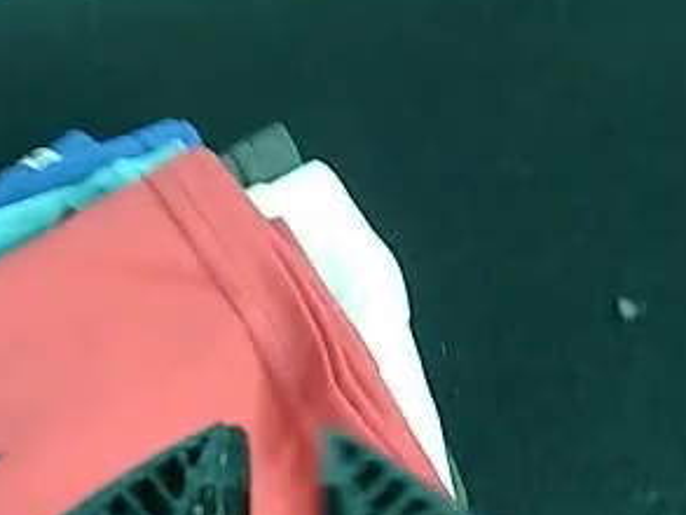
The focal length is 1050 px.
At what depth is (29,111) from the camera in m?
0.413

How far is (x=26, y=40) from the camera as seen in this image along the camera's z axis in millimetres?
430

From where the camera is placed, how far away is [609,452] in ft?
1.205

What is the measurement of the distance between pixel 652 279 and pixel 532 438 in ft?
0.278

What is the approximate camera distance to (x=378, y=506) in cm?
11.2

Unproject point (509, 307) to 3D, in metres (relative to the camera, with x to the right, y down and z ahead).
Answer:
(0.062, 0.019, 0.393)

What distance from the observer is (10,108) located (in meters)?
0.413

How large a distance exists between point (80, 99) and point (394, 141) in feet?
0.411

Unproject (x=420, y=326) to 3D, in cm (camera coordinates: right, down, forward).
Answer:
(2.8, 2.5, 38.4)

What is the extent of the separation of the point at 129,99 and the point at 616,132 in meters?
0.198

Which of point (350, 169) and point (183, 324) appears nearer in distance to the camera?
point (183, 324)

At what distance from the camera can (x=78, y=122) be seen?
413mm

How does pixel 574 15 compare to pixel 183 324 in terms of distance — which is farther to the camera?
pixel 574 15

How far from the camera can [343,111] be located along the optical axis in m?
0.430

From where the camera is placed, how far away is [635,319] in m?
0.395

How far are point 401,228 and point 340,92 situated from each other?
68 millimetres

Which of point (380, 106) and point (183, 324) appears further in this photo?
point (380, 106)

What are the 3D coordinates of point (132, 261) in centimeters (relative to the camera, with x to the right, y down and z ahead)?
(-5.9, 0.1, 29.5)

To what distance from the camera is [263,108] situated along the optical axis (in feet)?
1.397

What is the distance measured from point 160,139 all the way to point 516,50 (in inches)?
6.51

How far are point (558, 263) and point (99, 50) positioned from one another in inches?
7.97
